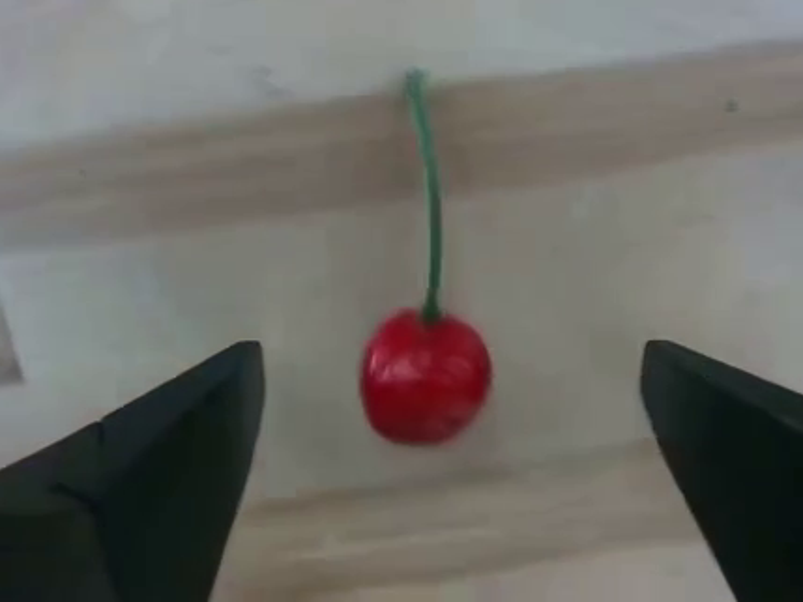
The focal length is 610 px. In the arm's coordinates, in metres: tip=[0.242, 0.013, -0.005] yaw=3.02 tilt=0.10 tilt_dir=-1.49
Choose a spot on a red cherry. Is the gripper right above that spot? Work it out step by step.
Red cherry: at (425, 378)
Where the gripper would land: (471, 365)
Gap right in the picture ≈ -0.008 m
Gap up in the picture ≈ 0.003 m
Picture right, in the arm's axes = (cos(yaw), sin(yaw)) = (cos(3.02), sin(3.02)) = (-0.993, 0.121)
Picture up, in the arm's axes = (-sin(yaw), cos(yaw)) = (-0.121, -0.993)
Move = gap right · picture right + gap up · picture up = -0.008 · (-0.993, 0.121) + 0.003 · (-0.121, -0.993) = (0.008, -0.004) m
Target = tip + move = (0.242, 0.013) + (0.008, -0.004) = (0.250, 0.009) m
Length of the move = √(0.008² + (-0.004)²) = 0.009 m
Lined up (within 0.02 m)? 0.009 < 0.02, so yes
